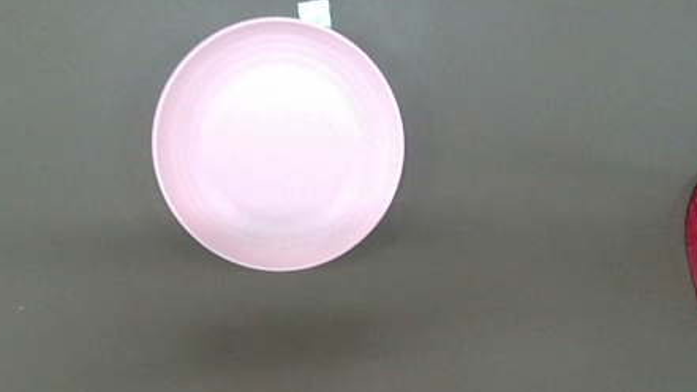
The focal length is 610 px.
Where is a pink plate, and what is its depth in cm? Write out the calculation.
Pixel: (280, 139)
Endpoints: (278, 18), (278, 269)
Size in the image = 269 - 18 = 251 px
Physical size ≈ 19.8 cm
Depth = focal length × physical size / size in the image = 610 × 19.8 / 251 = 48.1 cm
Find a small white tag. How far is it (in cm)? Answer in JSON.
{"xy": [315, 11], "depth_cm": 48.3}
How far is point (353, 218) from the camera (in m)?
0.503
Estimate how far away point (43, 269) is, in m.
0.527
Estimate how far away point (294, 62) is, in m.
0.487
